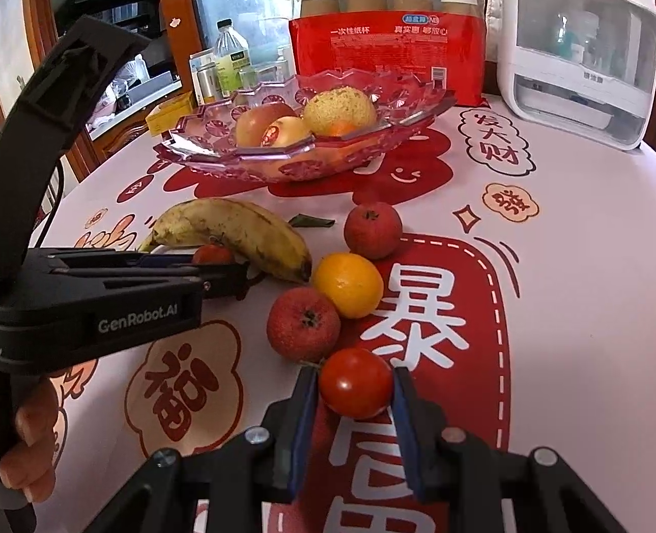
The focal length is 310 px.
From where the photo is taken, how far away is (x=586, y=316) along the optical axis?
136 millimetres

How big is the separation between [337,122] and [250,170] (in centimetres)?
11.9

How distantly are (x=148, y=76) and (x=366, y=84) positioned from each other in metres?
1.673

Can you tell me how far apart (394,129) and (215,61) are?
1.804ft

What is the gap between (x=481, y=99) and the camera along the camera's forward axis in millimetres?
398

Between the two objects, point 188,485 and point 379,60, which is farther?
point 379,60

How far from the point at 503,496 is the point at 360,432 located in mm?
74

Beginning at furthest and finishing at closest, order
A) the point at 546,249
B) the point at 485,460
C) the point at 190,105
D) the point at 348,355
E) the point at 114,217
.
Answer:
the point at 190,105 → the point at 114,217 → the point at 546,249 → the point at 348,355 → the point at 485,460

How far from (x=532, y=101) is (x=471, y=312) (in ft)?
1.311

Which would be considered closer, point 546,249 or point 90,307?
point 90,307

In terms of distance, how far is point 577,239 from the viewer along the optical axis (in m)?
0.180

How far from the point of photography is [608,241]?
174 millimetres

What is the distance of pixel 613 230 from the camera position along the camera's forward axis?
0.599 feet

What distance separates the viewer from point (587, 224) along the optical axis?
191mm

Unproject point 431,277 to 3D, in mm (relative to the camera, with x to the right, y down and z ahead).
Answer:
(60, 6, 175)

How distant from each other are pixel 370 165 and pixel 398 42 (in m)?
0.244

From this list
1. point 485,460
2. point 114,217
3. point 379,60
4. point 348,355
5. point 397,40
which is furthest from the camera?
point 379,60

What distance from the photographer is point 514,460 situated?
0.058m

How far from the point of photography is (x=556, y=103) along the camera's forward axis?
1.052 ft

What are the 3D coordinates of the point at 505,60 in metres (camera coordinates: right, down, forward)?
(0.251, -0.316, 0.331)

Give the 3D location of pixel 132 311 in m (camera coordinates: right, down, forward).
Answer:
(-0.059, 0.012, 0.079)

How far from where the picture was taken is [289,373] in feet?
0.476

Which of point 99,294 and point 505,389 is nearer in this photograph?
point 99,294
